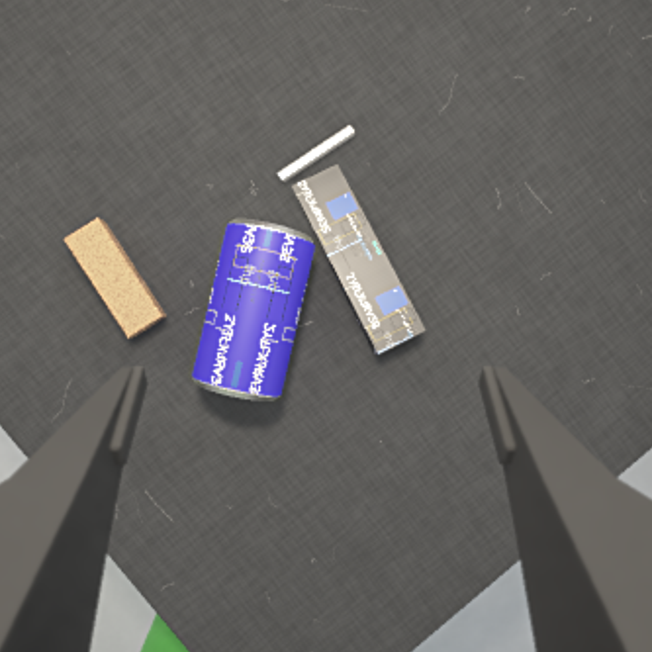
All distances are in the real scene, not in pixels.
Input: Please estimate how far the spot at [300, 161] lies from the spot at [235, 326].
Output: Approximately 5.8 inches.
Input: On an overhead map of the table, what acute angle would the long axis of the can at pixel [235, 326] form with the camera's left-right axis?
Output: Approximately 77°.
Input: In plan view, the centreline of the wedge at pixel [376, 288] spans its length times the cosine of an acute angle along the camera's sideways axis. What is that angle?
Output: Approximately 64°.
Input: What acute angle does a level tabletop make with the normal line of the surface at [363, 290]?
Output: Approximately 80°.
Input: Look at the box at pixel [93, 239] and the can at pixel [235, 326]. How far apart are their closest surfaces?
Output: Approximately 1.4 inches.
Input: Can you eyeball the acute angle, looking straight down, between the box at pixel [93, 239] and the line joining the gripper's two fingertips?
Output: Approximately 57°.
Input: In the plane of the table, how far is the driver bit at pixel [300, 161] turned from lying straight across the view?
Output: Approximately 34°.
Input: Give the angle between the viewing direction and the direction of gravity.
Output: Approximately 4°.
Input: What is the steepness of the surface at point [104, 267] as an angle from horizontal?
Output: Approximately 0°.
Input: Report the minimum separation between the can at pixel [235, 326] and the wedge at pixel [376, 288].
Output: Approximately 0.5 inches.
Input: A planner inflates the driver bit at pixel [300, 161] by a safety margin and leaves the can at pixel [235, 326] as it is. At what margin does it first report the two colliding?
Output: Approximately 1.7 inches.
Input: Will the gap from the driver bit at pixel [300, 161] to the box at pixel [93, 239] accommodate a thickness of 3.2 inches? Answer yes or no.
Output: Yes.
